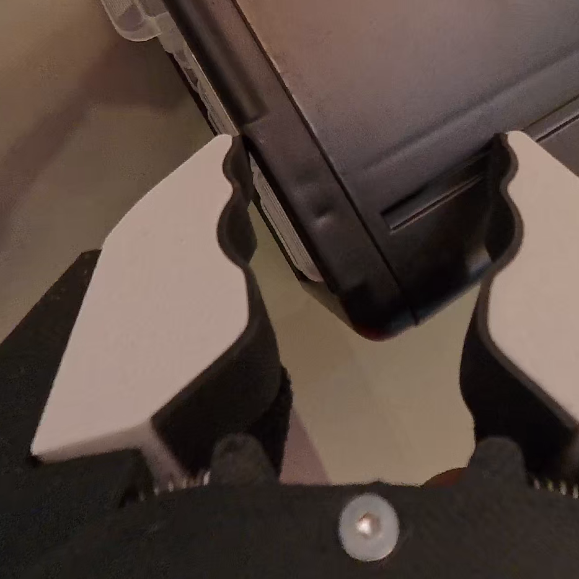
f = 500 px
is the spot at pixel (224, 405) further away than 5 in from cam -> no
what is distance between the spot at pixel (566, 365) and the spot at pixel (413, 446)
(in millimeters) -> My estimate is 303 mm.
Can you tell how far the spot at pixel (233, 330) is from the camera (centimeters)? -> Looks like 7.9 cm.
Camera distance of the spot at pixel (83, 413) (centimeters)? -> About 7.2 cm from the camera.
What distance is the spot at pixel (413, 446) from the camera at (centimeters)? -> About 35.4 cm from the camera.
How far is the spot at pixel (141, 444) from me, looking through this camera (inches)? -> It's roughly 2.7 in from the lens.
